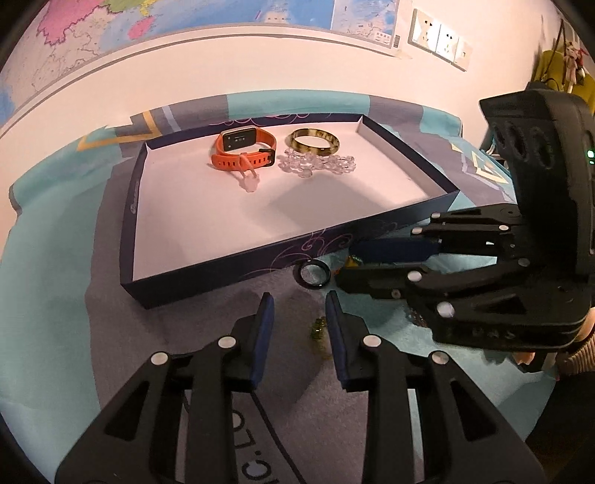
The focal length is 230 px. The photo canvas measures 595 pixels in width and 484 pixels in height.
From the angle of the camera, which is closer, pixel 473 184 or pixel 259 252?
pixel 259 252

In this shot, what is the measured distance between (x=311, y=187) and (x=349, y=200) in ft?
0.12

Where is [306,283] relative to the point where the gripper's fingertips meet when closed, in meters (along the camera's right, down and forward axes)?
(0.005, -0.007, 0.017)

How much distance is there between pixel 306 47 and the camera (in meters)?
0.26

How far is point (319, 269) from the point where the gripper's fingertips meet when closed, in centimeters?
3.2

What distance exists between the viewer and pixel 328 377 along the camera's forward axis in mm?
110

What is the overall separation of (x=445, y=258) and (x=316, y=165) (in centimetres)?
15.7

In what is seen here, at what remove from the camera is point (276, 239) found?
16.6 centimetres

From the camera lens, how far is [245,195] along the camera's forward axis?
191 mm

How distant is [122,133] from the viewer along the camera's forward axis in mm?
219

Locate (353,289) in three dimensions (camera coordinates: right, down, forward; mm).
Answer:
(33, 29, 133)

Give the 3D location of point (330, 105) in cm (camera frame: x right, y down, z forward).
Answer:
(5.1, -22.3, 33.1)

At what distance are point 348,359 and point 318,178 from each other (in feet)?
0.59

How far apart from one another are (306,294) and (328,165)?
0.15 meters

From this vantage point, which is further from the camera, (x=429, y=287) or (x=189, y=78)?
(x=189, y=78)

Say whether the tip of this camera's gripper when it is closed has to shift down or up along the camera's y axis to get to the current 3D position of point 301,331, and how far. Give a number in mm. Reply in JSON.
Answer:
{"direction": "down", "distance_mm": 18}

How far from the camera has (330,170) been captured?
0.23 meters

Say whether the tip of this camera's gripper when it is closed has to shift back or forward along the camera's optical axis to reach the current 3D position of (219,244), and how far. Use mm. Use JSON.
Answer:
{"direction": "forward", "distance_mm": 26}

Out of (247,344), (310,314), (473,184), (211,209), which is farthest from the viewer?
(473,184)

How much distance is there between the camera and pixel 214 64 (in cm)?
23.1

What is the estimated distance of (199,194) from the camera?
0.610 ft

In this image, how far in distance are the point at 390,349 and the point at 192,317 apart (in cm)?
11.0

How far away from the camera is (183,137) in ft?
0.71

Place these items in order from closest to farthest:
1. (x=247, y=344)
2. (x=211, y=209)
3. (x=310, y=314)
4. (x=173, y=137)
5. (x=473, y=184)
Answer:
1. (x=247, y=344)
2. (x=310, y=314)
3. (x=211, y=209)
4. (x=173, y=137)
5. (x=473, y=184)

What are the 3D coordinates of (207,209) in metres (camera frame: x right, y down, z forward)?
(-0.075, -0.025, 0.175)

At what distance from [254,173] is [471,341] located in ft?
0.67

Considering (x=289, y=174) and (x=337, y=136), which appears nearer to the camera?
(x=289, y=174)
